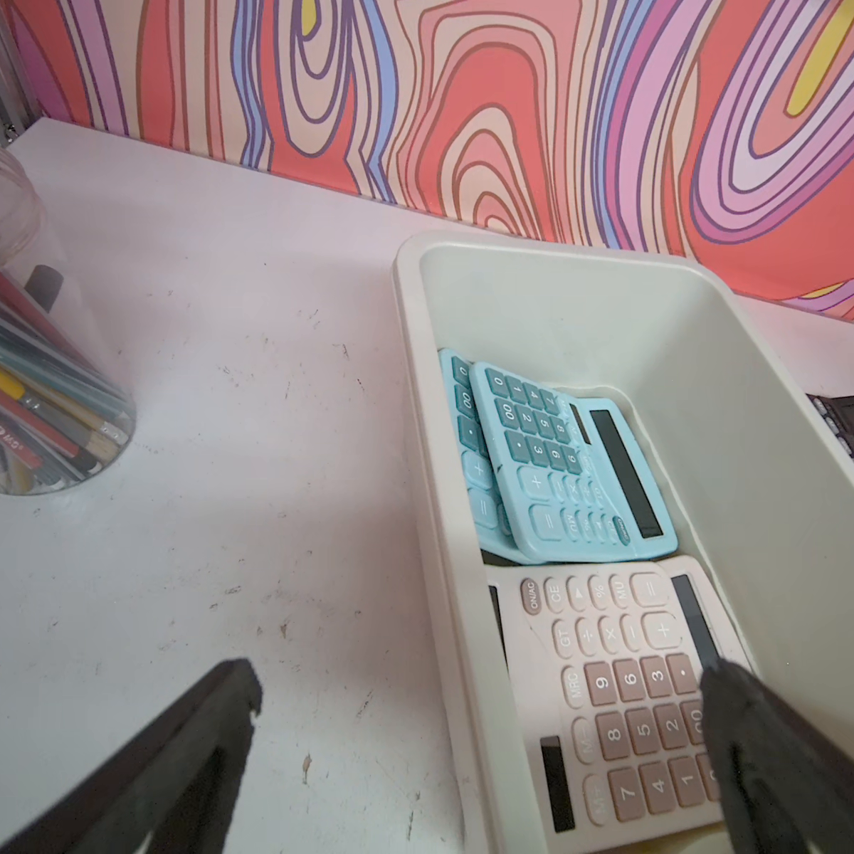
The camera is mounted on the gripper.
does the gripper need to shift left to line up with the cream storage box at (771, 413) nope
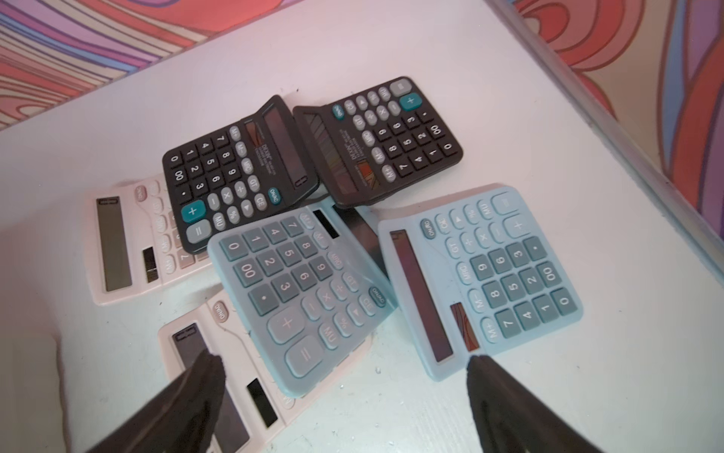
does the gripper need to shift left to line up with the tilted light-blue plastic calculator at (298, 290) yep
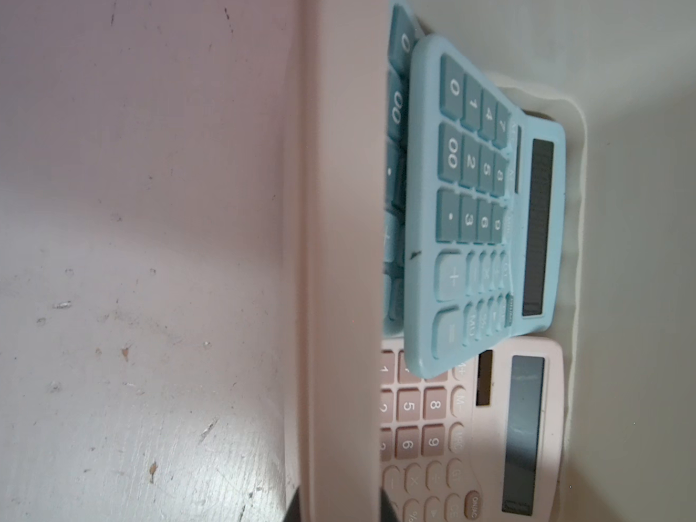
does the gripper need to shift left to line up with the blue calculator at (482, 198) nope
